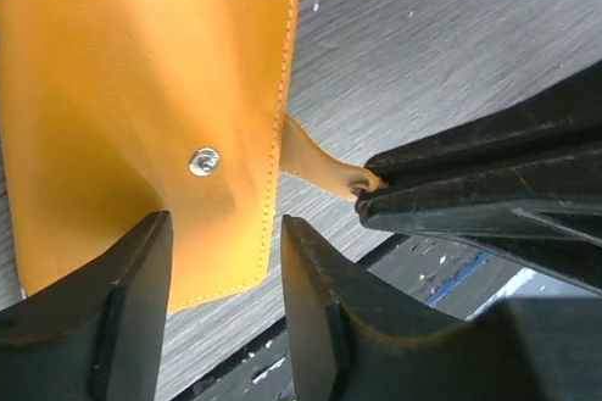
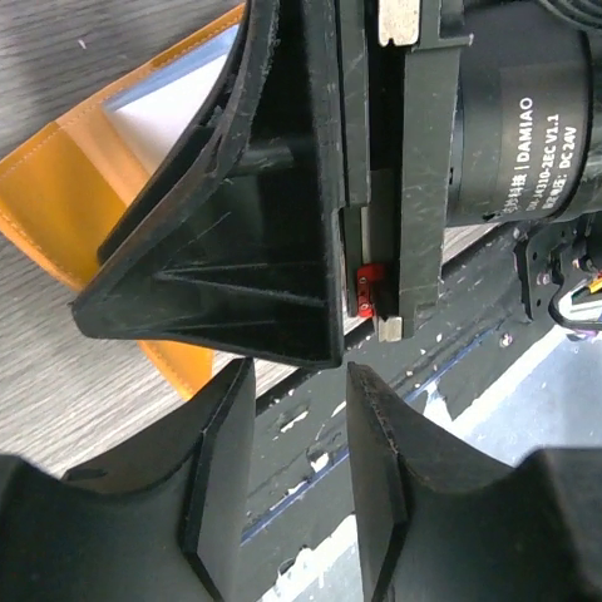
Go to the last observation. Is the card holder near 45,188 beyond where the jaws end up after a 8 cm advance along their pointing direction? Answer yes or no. no
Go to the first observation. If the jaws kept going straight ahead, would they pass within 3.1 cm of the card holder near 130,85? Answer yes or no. no
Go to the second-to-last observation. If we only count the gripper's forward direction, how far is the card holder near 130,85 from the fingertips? approx. 1.3 cm
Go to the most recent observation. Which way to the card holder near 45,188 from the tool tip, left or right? left
